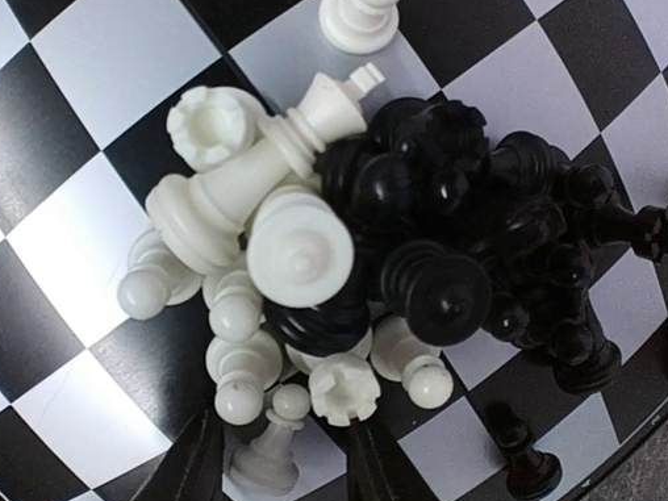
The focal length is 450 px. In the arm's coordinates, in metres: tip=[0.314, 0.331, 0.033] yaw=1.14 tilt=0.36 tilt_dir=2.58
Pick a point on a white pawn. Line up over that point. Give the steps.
White pawn: pixel (353, 33)
Going straight down, the gripper lands at: (285, 433)
Offset right in the picture ≈ 0.014 m
Offset up in the picture ≈ 0.085 m
Picture right, in the arm's axes = (cos(yaw), sin(yaw)) = (cos(1.14), sin(1.14)) = (0.418, 0.909)
Picture up, in the arm's axes = (-sin(yaw), cos(yaw)) = (-0.909, 0.418)
Move = offset right × picture right + offset up × picture up = 0.014 × (0.418, 0.909) + 0.085 × (-0.909, 0.418) = (-0.071, 0.048) m
Goal = tip + move = (0.314, 0.331) + (-0.071, 0.048) = (0.243, 0.379) m
Distance to move = √((-0.071)² + 0.048²) = 0.086 m
Lined up to begin with (within 0.02 m)? 0.086 ≥ 0.02, so no
